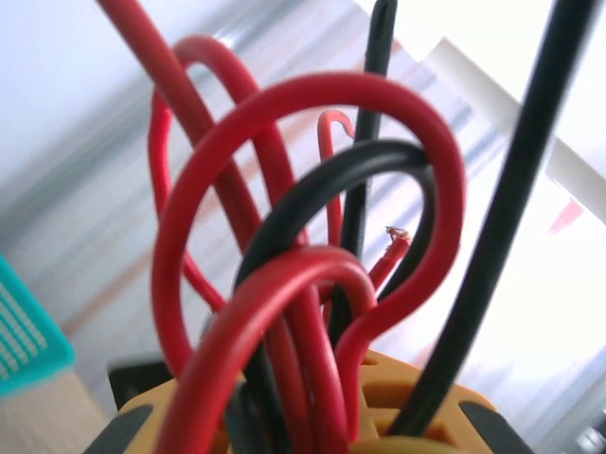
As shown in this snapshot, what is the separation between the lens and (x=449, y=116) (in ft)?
2.64

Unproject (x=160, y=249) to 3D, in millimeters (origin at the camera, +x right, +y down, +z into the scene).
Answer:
(-23, 4, 61)

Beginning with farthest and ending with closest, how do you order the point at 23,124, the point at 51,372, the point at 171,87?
the point at 23,124
the point at 51,372
the point at 171,87

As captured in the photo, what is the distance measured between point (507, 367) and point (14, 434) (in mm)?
819

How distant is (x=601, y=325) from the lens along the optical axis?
732 mm

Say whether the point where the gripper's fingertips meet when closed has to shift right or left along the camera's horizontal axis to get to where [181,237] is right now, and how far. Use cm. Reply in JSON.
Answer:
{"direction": "left", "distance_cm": 2.0}

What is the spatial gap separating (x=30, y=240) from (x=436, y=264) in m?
0.90

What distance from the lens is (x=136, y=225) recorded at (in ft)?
2.50

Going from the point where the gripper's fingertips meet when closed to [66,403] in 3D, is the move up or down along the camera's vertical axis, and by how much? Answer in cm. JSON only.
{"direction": "down", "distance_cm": 24.9}

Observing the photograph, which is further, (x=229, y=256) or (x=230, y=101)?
(x=230, y=101)

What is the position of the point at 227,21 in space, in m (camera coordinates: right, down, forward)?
(-0.162, -0.461, 0.829)

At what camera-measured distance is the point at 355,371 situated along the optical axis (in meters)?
0.07

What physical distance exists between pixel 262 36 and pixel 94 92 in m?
0.38

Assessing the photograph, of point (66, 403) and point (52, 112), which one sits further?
point (52, 112)

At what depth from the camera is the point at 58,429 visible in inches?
20.78

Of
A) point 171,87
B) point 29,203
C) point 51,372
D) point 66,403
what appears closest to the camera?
point 171,87

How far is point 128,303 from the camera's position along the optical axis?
0.74 meters

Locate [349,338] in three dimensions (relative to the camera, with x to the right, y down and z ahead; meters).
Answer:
(0.009, 0.021, 0.069)

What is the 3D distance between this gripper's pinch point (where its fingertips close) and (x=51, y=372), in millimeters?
490

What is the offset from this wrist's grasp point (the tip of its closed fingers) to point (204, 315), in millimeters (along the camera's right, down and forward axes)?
(-190, 146, 639)

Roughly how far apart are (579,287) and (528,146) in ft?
2.93

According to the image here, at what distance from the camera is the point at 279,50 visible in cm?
82.3

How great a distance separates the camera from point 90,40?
2.102ft

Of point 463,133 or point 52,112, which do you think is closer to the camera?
point 52,112

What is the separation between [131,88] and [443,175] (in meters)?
0.89

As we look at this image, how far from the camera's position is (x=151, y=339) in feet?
2.38

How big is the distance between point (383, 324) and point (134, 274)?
0.77m
